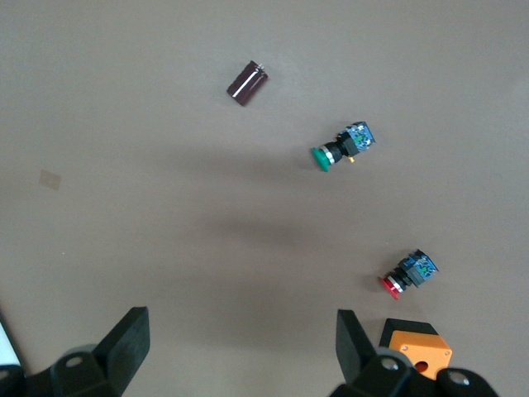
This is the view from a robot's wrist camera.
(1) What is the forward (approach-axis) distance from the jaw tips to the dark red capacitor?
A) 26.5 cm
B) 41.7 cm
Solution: A) 26.5 cm
